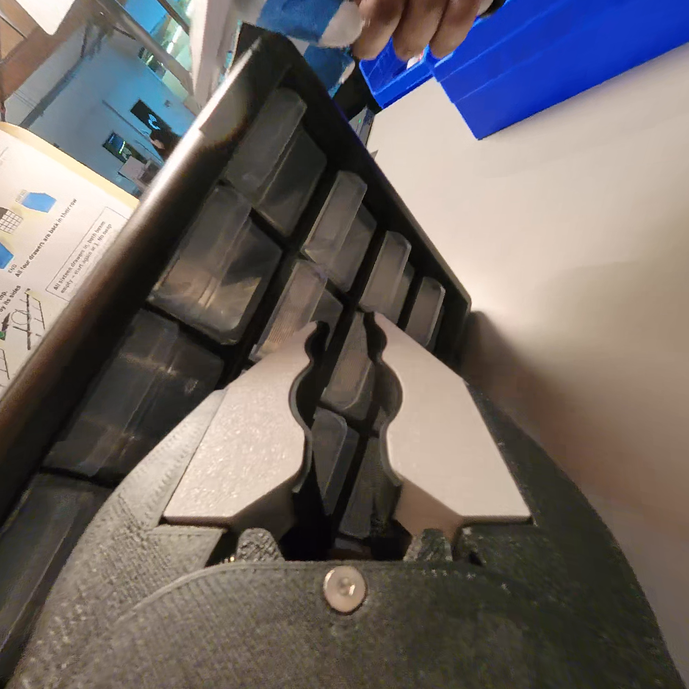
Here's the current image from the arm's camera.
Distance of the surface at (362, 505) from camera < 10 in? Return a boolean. true
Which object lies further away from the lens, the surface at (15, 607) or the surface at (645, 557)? the surface at (645, 557)
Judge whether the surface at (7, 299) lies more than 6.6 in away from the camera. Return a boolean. true
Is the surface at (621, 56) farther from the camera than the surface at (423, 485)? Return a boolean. true
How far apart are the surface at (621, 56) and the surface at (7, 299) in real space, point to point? approx. 25.0 in
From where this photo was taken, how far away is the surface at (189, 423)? approx. 3.3 in
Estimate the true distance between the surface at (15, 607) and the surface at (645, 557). approx. 9.1 in
